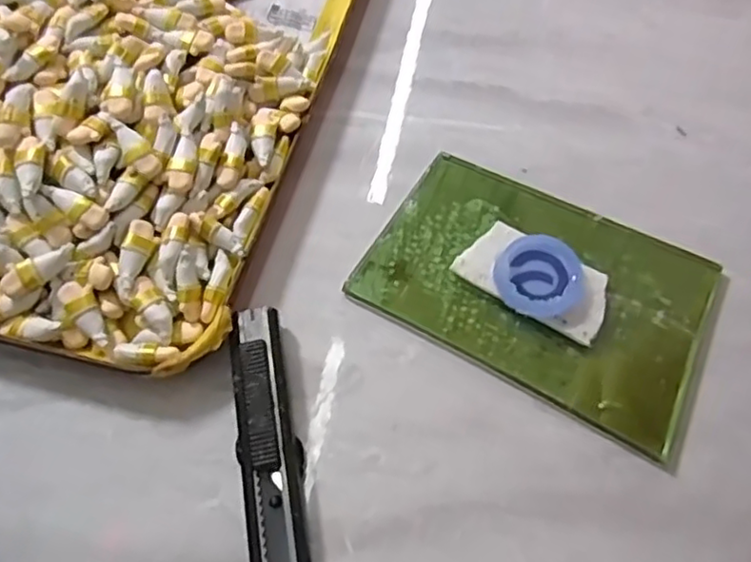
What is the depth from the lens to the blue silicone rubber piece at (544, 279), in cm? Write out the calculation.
Edges: (492, 277), (585, 277)
Real size across the view: about 2.9 cm
Size in pixels = 585 - 492 = 93 px
Focal length: about 640 px
Depth = focal length * real size / size in pixels = 640 * 2.9 / 93 = 20.0 cm
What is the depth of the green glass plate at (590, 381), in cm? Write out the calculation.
Edges: (398, 209), (702, 371)
Real size across the view: about 11.1 cm
Size in pixels = sqrt((702 - 398)^2 + (371 - 209)^2) = 344 px
Depth = focal length * real size / size in pixels = 640 * 11.1 / 344 = 20.7 cm
